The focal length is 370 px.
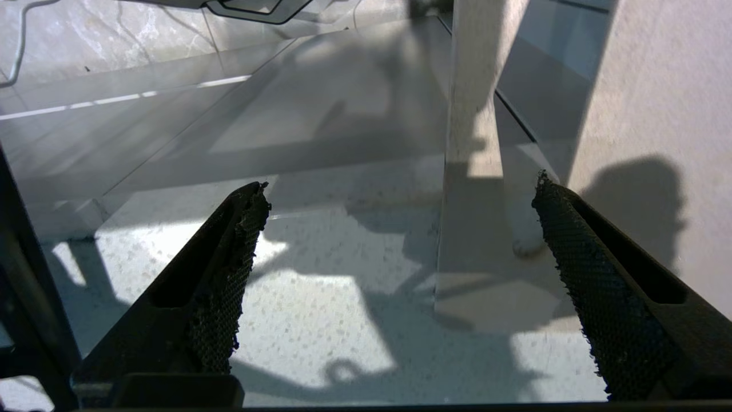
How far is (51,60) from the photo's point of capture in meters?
0.855

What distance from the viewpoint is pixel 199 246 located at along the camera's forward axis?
3.53 inches

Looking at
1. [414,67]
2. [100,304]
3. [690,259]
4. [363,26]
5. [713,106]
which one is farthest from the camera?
[363,26]

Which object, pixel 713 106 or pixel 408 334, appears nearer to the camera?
pixel 713 106

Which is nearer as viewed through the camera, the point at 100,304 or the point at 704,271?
the point at 704,271

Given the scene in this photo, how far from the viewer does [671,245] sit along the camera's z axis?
170 mm

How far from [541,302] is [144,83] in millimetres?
710

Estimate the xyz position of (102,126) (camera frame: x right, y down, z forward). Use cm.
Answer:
(-31.9, -9.7, 44.2)

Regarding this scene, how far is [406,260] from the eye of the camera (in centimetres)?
18.3

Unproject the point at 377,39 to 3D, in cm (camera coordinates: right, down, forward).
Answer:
(1.9, -28.7, 62.8)

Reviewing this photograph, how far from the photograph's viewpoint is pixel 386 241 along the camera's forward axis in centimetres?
17.8

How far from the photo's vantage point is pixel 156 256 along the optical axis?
19.3 cm

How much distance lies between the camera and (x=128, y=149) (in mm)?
355

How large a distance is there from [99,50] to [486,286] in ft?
3.371

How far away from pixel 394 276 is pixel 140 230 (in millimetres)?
131

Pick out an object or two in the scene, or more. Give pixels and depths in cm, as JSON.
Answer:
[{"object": "cutting board", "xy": [492, 286], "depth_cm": 18.9}]

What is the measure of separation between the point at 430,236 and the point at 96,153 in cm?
35.7

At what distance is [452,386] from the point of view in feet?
0.789
